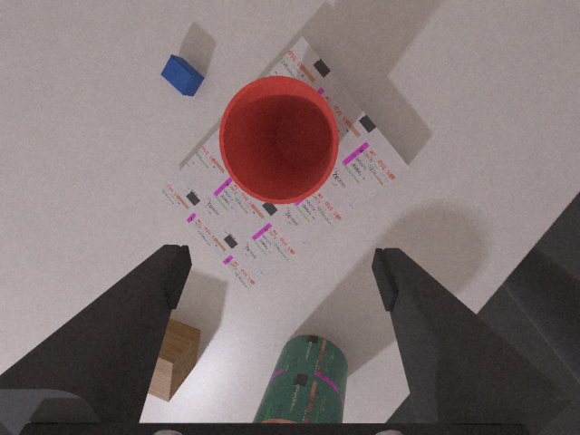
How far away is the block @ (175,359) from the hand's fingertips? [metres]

About 0.286 metres.

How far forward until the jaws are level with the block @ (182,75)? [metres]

About 0.214 metres.

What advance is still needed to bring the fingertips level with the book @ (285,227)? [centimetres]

About 15.4 centimetres.

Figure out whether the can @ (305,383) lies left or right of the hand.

Right.

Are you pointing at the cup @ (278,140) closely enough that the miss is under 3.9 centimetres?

Yes.

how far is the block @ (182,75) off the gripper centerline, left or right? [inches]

Left by 3.5 inches.

